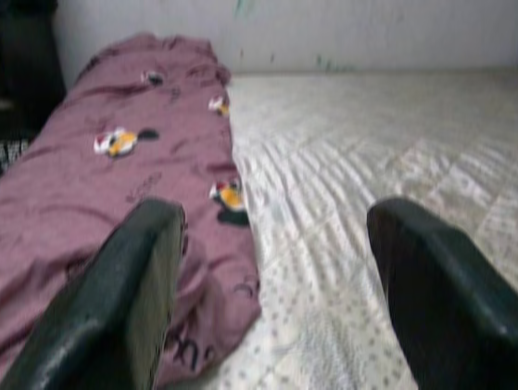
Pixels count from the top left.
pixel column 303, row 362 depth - 36.6 cm
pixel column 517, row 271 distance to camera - 48.7 cm
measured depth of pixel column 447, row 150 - 82.6 cm
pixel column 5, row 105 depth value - 104.3 cm
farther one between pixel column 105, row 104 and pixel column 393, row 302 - pixel column 105, row 104
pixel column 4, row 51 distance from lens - 97.4 cm
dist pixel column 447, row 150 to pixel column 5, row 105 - 116.0 cm
